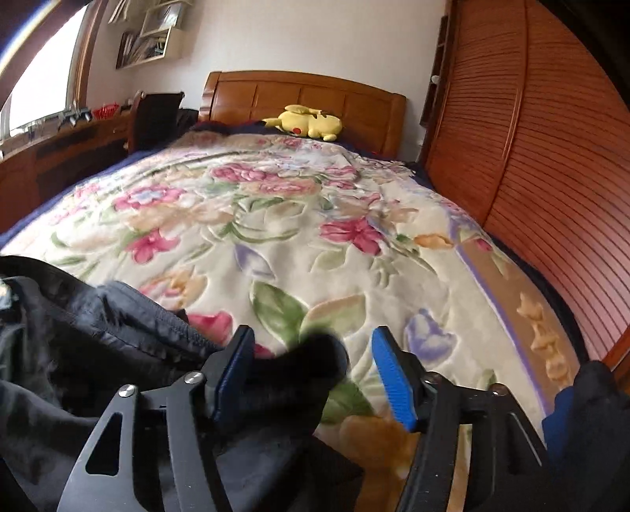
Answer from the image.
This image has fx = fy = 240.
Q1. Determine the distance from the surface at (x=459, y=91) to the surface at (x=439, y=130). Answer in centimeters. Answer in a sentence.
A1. The actual distance between the surface at (x=459, y=91) and the surface at (x=439, y=130) is close to 28.9 centimeters.

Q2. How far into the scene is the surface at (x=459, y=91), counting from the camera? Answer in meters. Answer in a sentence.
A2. Looking through the camera, the surface at (x=459, y=91) is about 0.886 meters away.

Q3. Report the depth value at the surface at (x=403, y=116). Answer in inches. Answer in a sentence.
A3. Looking through the camera, the surface at (x=403, y=116) is about 60.1 inches away.

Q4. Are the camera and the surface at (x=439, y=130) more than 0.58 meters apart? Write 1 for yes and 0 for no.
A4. 1

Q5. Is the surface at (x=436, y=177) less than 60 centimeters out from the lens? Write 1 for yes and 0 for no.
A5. 0

